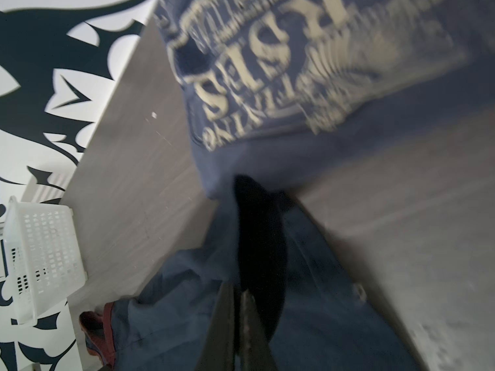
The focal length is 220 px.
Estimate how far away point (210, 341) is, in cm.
6.7
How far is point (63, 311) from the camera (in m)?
0.706
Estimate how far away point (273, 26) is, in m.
0.152
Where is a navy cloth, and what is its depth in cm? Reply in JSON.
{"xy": [316, 67], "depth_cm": 13.7}
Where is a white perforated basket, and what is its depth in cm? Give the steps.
Pixel: (45, 268)
Edges: (30, 203), (53, 305)
Size in pixels = √((53 − 30)² + (305 − 203)²) = 105 px
Real size ≈ 21.9 cm
Depth = focal length × real size / size in pixels = 220 × 21.9 / 105 = 45.9 cm
